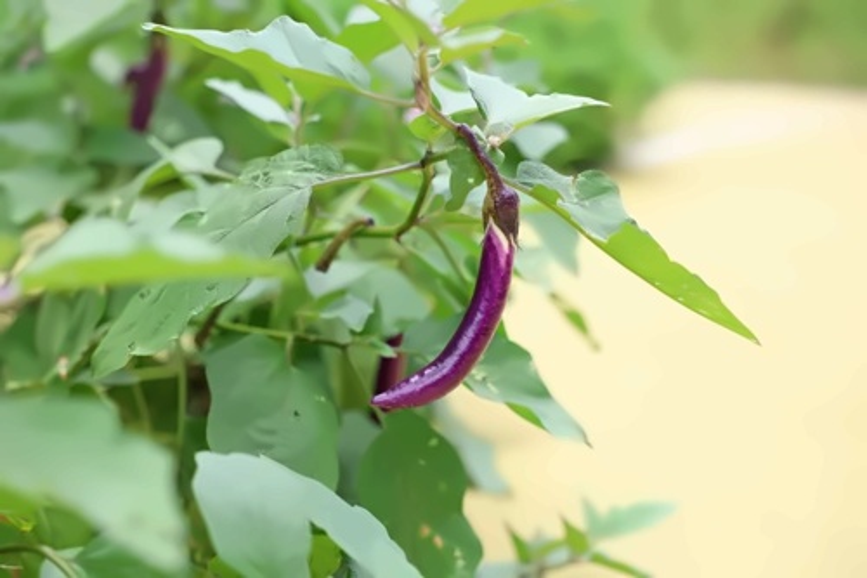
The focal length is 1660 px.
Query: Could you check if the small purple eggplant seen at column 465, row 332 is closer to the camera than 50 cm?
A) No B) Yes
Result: A)
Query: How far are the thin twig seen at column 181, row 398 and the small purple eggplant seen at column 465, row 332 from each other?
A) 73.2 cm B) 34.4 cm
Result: B)
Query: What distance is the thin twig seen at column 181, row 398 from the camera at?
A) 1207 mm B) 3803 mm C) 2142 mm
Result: A)
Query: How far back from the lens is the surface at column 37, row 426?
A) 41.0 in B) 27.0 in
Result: B)
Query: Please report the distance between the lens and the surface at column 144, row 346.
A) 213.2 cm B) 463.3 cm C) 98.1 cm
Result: C)
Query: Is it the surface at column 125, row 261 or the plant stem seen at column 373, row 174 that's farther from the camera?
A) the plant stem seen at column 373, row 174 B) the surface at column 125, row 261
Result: A)
